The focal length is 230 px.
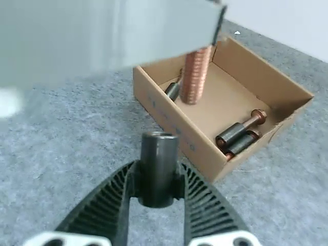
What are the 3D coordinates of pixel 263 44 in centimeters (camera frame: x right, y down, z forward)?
(16.7, -14.0, 41.4)

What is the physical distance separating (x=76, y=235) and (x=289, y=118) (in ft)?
0.766

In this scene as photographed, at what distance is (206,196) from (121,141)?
6.97 inches

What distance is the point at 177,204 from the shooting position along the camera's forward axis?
0.223 metres

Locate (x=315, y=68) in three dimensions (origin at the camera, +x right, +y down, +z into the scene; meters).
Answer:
(0.241, -0.091, 0.384)

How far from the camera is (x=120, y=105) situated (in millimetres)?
292

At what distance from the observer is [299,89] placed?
0.890 ft

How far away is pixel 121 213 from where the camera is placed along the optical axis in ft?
0.290

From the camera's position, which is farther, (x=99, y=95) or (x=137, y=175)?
(x=99, y=95)

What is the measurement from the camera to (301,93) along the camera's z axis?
272mm

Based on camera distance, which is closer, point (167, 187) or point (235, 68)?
point (167, 187)

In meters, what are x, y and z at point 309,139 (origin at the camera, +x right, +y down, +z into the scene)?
(0.174, 0.020, 0.291)

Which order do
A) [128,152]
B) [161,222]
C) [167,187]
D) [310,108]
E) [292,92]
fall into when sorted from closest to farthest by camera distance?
[167,187] → [161,222] → [128,152] → [292,92] → [310,108]

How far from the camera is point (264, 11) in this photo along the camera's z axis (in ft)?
1.334

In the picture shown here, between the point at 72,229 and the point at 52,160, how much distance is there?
0.182m

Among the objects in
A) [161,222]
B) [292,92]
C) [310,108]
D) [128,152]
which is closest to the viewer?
[161,222]

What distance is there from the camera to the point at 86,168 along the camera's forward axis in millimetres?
235

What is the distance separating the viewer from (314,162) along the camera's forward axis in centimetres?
27.0

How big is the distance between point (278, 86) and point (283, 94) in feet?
0.037

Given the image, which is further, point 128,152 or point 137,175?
point 128,152

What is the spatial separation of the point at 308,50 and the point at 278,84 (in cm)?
17.4

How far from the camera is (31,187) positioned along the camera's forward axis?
0.713 ft

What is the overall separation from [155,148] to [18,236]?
16.5 centimetres
